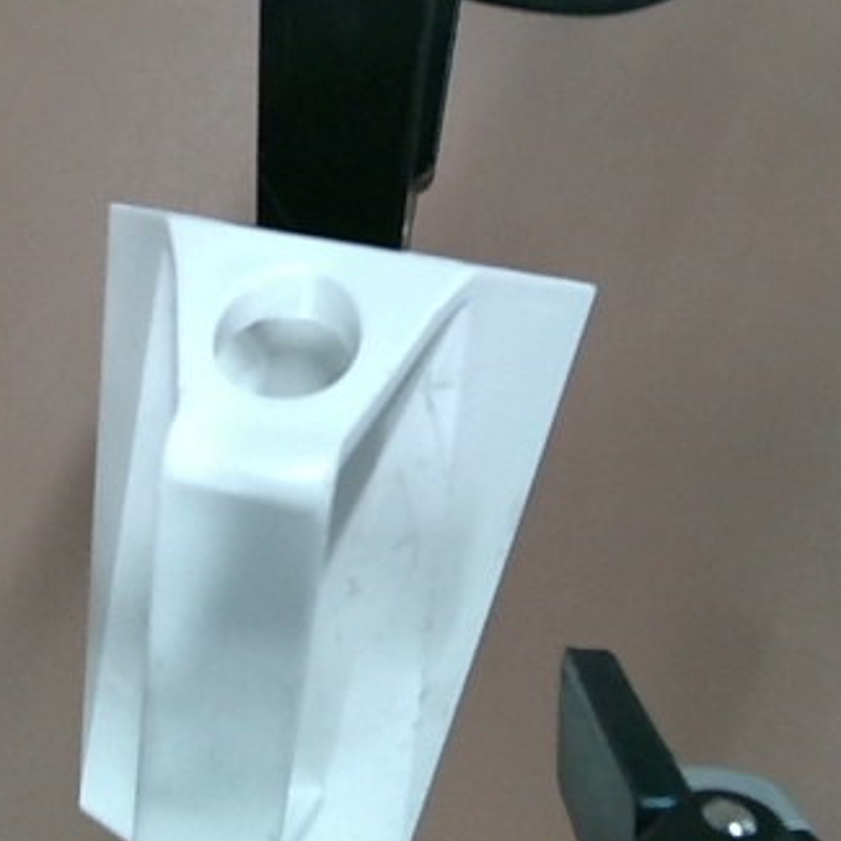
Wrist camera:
How far should the hand move laterally to line up with the cup at 319,578? Give it in centimetres. Roughly is fine. Tell me briefly. -> Around 1 centimetre right.
Camera distance of the cup at 319,578? Give it in centimetres. Roughly is fine. Tell me briefly. -> Around 17 centimetres.
Tell me whether the cup at 319,578 is above or below the gripper axis in the wrist view, and how far. Give it in centimetres. Roughly is fine. Answer in a sentence. -> Jog 2 centimetres up.
